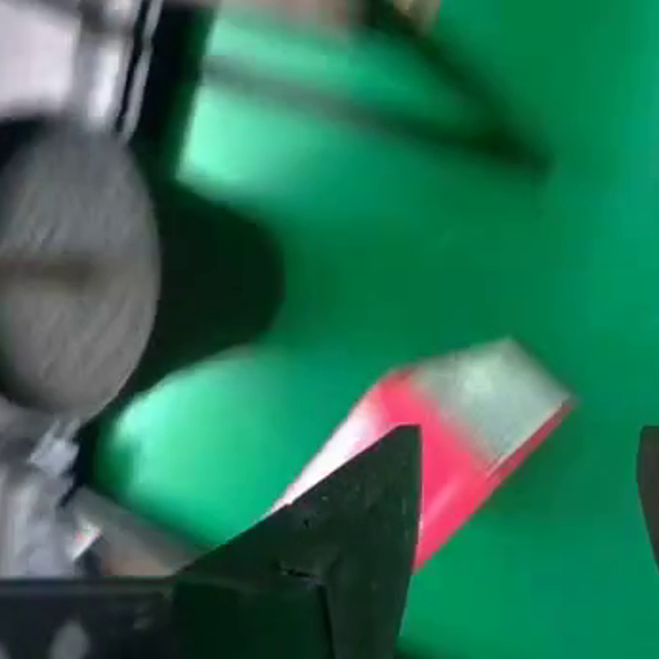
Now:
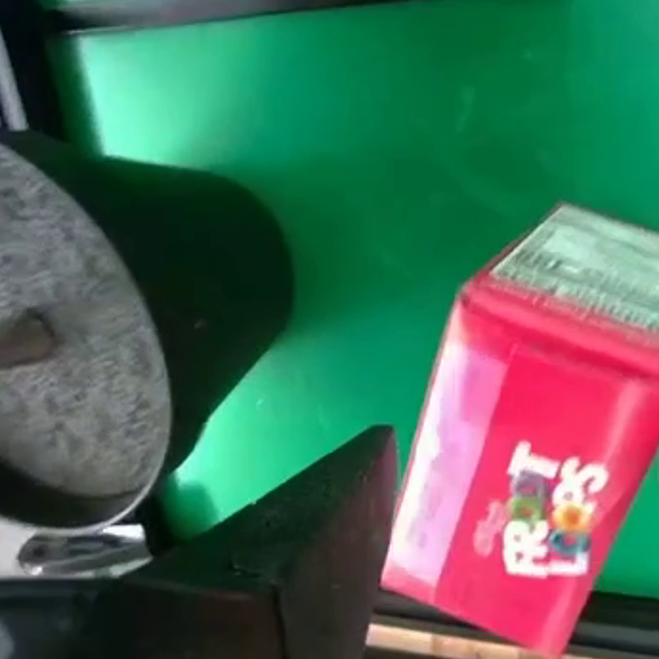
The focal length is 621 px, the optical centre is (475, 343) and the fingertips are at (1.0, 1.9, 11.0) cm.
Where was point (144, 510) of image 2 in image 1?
[84, 434]
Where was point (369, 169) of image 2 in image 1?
[365, 250]
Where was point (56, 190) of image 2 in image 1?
[136, 184]
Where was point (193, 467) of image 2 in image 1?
[137, 420]
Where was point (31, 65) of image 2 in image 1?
[160, 92]
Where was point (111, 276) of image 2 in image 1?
[147, 249]
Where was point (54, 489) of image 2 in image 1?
[31, 385]
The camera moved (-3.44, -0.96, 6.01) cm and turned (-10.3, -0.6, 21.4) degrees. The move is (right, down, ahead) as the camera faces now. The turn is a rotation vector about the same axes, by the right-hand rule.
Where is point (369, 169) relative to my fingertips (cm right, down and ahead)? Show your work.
In image 1: (365, 250)
Lens distortion: small
Corrected for the turn = (365, 250) rotated by (10.3, 0.6, -21.4) degrees = (319, 183)
Parallax in x = 319 - 369 = -50 px
Pixels from centre = 319 - 475 = -156 px
Depth = (focal length * move right - pixels from centre * move ahead) / parallax = (621 * (-3.44) - (-156) * 6.01) / (-50) = (-2136.24 - (-937.56)) / (-50) = -1198.68 / (-50) = 24.0 cm
Right of the camera = (x - centre x) * depth / focal length = (369 - 475) * 24.0 / 621 = -4.1 cm
Down from the camera = (y - centre y) * depth / focal length = (169 - 343) * 24.0 / 621 = -6.7 cm
Offset = (right, down, depth) - fingertips = (-4.1, -6.7, 24.0) - (1.0, 1.9, 11.0) = (-5.1, -8.6, 13.0) cm
Between the fingers? no
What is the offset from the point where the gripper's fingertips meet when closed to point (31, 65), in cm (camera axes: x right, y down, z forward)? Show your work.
In image 1: (160, 92)
Lens distortion: small
Corrected for the turn = (160, 92) rotated by (10.3, 0.6, -21.4) degrees = (49, 102)
Parallax in y = 102 - 65 = 37 px
Pixels from centre = 102 - 343 = -241 px
Depth = (focal length * move down - pixels from centre * move ahead) / parallax = (621 * (-0.96) - (-241) * 6.01) / 37 = (-596.16 - (-1448.41)) / 37 = 852.25 / 37 = 23.0 cm
Right of the camera: about -16.7 cm
Down from the camera: about -10.5 cm
Offset = (right, down, depth) - fingertips = (-16.7, -10.5, 23.0) - (1.0, 1.9, 11.0) = (-17.7, -12.4, 12.0) cm
Between the fingers? no
